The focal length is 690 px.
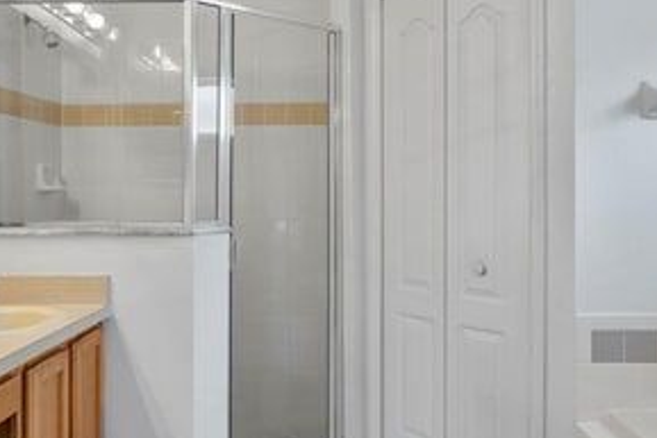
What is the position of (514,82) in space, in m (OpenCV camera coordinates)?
(0.65, -0.48, 2.39)

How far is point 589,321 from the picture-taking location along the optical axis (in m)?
2.25

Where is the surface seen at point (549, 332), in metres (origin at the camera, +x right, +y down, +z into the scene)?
(0.73, 0.37, 2.33)

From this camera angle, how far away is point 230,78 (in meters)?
2.60

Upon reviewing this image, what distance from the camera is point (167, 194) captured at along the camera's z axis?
247cm

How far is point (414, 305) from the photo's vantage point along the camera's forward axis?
2751 mm

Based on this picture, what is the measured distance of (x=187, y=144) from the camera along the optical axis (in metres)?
2.43

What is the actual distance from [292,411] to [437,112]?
134 cm

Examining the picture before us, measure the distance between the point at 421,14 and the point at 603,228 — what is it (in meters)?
1.06

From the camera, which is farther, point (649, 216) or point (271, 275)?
point (271, 275)

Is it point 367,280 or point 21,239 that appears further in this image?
point 367,280

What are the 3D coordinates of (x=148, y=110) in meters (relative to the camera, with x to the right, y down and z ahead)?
(-0.70, -0.43, 2.63)

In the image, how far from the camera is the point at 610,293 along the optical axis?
226 cm

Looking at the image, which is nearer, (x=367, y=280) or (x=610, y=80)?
(x=610, y=80)

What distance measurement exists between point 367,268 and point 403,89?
746 millimetres

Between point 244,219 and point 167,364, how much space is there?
2.10ft

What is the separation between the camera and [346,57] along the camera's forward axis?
281 centimetres

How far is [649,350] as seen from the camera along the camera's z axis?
2.26 meters

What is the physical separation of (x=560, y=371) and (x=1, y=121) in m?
2.16

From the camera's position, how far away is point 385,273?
282 cm

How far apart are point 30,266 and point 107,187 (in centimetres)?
49
